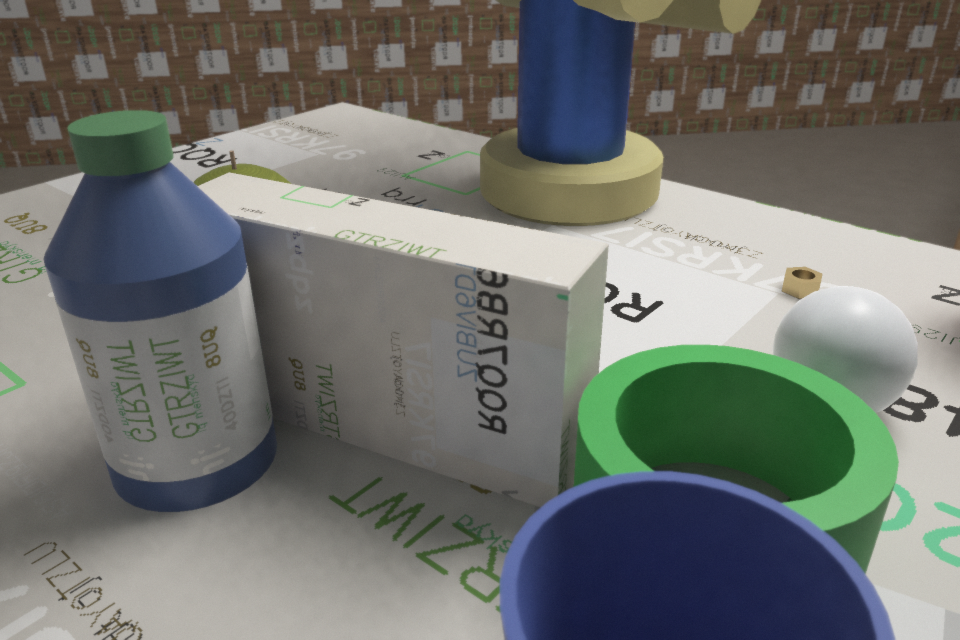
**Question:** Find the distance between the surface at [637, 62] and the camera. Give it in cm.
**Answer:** 294.6 centimeters

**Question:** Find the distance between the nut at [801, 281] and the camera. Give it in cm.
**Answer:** 44.1 centimeters

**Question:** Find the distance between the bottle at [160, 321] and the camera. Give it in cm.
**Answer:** 26.3 centimeters

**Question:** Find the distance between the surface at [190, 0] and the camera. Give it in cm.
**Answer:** 264.4 centimeters

